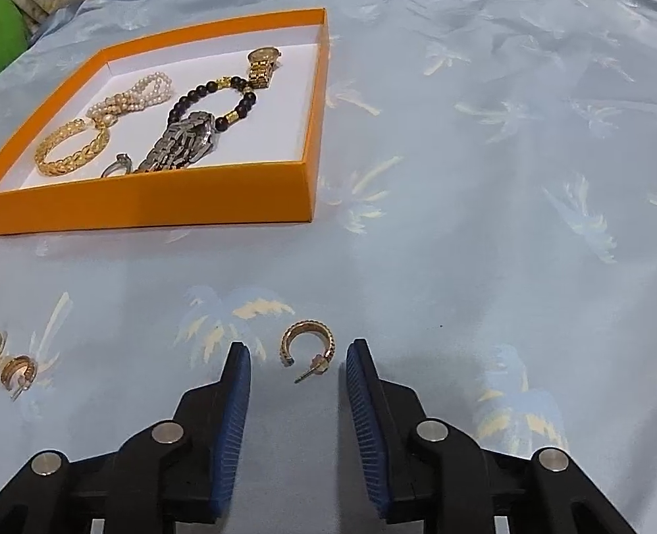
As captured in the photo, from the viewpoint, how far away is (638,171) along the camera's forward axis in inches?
6.93

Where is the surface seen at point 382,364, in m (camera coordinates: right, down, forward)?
(0.018, 0.031, 0.128)

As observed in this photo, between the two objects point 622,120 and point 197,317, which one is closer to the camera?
point 197,317

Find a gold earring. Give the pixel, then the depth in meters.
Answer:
[308, 344], 0.135 meters

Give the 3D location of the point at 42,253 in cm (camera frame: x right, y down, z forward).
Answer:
(-14.7, -0.6, 17.3)

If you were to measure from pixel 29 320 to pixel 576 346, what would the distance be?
0.224 m

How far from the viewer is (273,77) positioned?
26.1 cm

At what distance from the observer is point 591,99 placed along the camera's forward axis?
22.4 cm

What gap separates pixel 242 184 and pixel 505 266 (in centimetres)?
10.6

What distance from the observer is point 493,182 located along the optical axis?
17.4 cm

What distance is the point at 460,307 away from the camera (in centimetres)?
13.8

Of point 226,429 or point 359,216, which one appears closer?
point 226,429

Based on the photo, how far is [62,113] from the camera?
25.1cm

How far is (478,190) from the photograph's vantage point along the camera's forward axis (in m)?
0.172

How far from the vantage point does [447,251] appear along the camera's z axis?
15.3 cm

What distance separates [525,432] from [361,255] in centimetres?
8.8

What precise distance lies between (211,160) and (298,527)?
0.176 m
